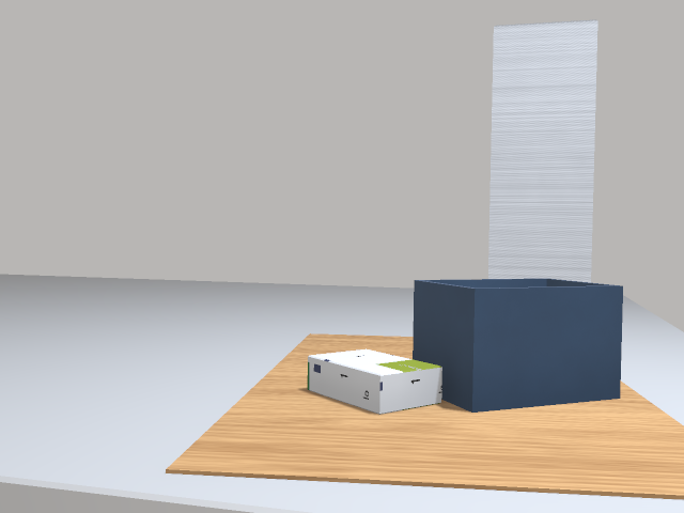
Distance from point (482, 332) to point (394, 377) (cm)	6.1 cm
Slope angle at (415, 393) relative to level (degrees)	90 deg
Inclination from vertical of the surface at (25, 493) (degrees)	0 deg
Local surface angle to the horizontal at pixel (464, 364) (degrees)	90 deg
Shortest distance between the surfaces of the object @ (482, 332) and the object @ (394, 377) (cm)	0.6 cm
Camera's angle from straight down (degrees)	88 deg
